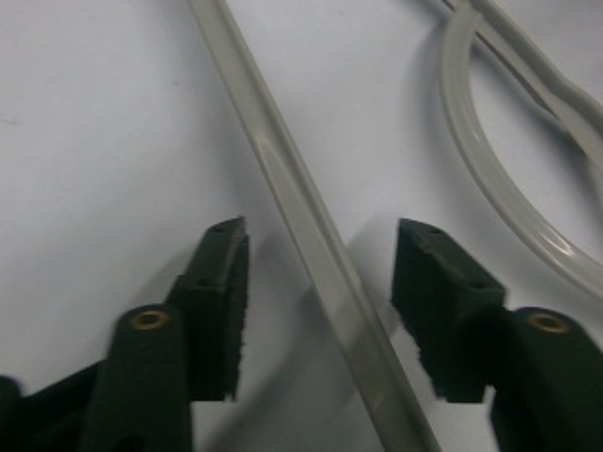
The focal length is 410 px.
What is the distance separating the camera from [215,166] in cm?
12.7

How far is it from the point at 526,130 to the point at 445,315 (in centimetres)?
10.0

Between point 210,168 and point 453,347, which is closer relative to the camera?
point 453,347

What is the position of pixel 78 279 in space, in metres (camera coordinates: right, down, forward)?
(-0.062, 0.015, 0.110)

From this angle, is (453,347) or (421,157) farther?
(421,157)

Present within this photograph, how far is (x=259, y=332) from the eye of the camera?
0.110 m

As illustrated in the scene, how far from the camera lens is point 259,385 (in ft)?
0.343

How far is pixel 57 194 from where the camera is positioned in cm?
11.9

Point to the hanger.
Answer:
(315,234)

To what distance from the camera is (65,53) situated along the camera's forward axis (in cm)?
13.9

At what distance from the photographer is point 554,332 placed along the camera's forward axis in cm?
6.3

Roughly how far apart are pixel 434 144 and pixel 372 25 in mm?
55

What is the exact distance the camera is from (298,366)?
10.7 centimetres

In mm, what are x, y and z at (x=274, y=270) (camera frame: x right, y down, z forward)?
(-8, 13, 115)

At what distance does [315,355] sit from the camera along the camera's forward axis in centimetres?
10.9

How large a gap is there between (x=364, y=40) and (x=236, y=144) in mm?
65

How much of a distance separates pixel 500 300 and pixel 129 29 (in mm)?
148

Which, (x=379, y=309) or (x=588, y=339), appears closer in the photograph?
(x=588, y=339)
